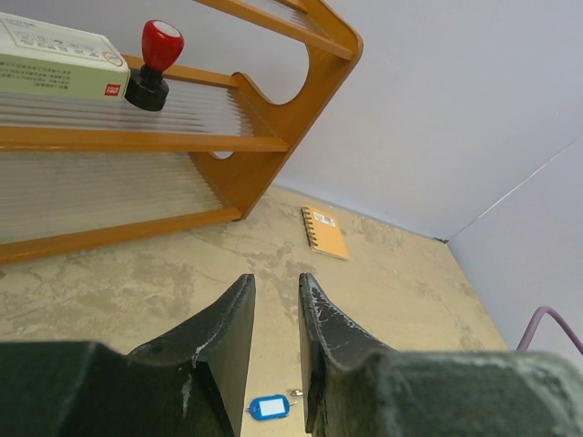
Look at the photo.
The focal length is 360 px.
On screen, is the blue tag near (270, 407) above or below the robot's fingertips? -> The blue tag near (270, 407) appears below the robot's fingertips in the frame.
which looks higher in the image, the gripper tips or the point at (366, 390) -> The gripper tips are higher in the image.
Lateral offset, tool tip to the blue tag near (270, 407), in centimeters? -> 2.0 centimeters left to line up with the blue tag near (270, 407).
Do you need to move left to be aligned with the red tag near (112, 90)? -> yes
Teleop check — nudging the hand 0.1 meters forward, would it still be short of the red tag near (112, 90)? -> yes
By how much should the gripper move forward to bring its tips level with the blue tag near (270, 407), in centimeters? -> 2.7 centimeters ahead.
